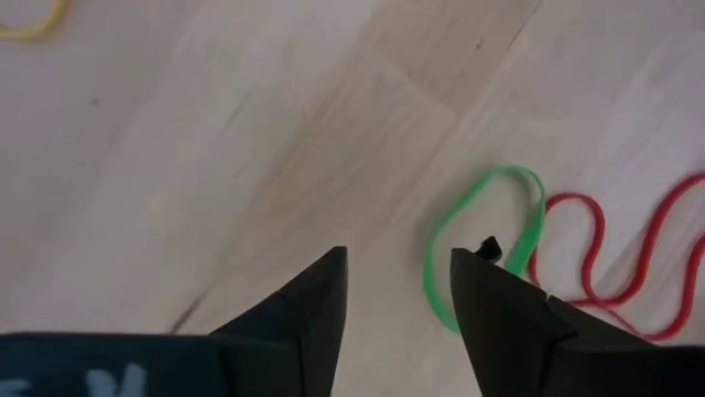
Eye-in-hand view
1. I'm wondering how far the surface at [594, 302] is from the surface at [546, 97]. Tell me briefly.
roughly 9.1 cm
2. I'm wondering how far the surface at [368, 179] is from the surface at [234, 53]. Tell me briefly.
roughly 6.2 cm
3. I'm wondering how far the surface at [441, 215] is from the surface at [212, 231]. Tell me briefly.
roughly 8.5 cm
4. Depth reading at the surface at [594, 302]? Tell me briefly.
15.4 cm, roughly.
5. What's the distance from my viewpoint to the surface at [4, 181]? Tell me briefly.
Around 11.5 cm.
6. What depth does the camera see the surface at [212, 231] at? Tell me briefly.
The surface at [212, 231] sits about 12.7 cm away.
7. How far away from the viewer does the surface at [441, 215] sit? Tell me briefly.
Its depth is about 13.8 cm.
